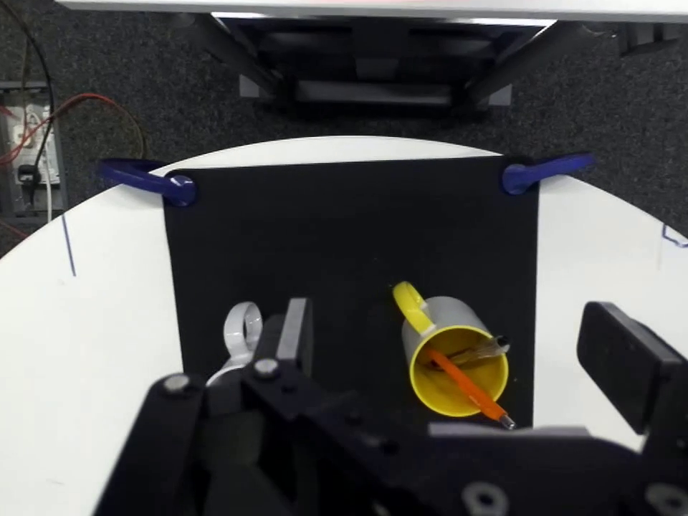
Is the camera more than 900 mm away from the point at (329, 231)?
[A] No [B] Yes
[A] No
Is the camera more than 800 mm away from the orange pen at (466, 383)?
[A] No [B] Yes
[A] No
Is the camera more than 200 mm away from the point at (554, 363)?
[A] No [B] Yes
[B] Yes
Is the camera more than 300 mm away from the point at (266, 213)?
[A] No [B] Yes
[B] Yes
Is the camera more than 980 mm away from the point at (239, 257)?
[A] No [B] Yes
[A] No
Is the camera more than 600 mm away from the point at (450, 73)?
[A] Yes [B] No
[A] Yes
